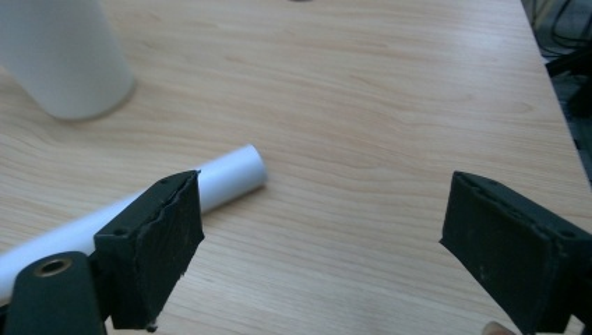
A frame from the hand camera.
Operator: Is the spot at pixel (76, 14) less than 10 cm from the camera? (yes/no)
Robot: no
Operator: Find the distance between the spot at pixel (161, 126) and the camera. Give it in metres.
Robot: Around 0.227 m.
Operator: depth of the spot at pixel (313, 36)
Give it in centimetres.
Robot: 30.4 cm, roughly.
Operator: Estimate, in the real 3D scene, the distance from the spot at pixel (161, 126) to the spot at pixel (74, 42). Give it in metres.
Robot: It's about 0.073 m.
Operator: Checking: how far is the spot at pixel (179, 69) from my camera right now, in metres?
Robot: Maybe 0.273 m.
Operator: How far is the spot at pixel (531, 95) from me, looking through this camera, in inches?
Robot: Approximately 9.6 in.
